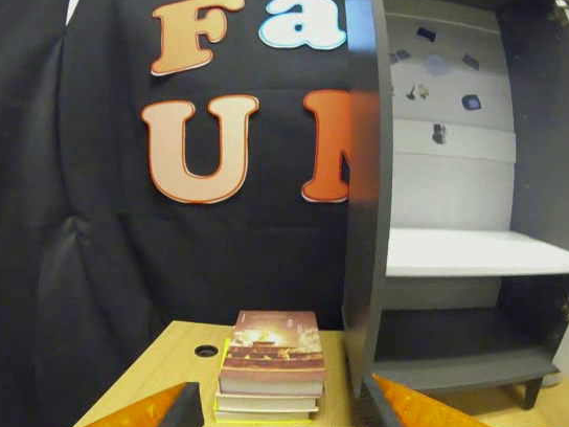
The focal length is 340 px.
Question: Give me the depth of the spot at (252, 106). Give it in cm. Digits only.
Answer: 82.8

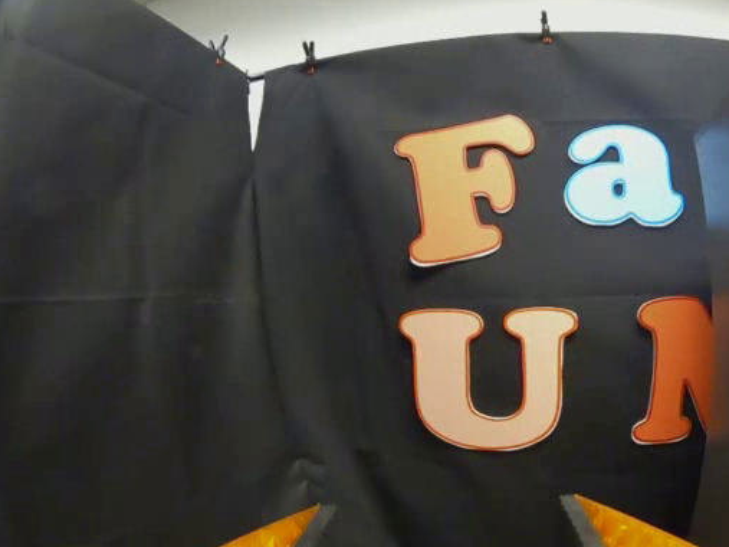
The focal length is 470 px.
Question: Give me the depth of the spot at (223, 53). Give it in cm. Digits only.
Answer: 94.4

